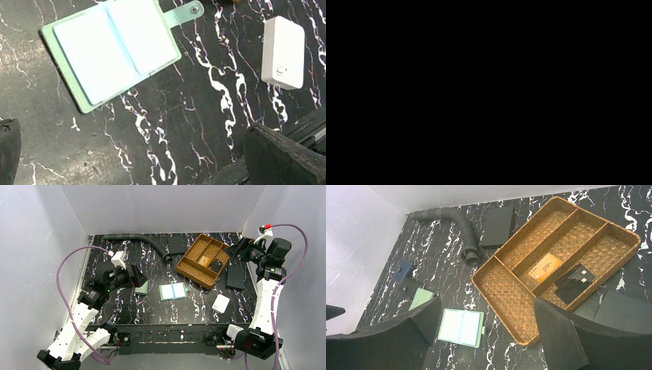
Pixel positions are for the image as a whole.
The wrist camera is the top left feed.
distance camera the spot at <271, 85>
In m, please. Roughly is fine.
0.60m.
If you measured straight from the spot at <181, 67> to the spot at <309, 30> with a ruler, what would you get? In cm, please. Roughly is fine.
30cm.
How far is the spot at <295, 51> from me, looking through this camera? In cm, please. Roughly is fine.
60cm.
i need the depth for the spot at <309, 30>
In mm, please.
674mm.
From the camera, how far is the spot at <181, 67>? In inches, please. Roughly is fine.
20in.
